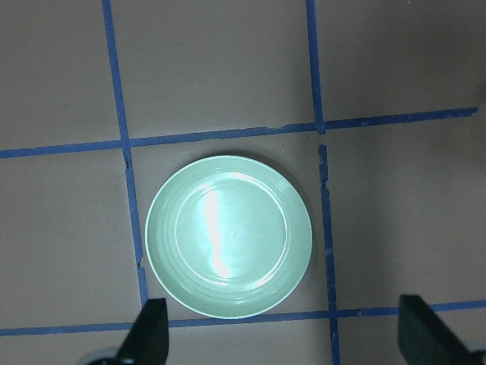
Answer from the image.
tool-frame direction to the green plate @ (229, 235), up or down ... down
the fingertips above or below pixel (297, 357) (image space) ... above
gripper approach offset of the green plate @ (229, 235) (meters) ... 0.316
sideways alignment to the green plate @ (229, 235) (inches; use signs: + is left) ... +1.6
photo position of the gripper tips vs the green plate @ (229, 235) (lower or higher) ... lower
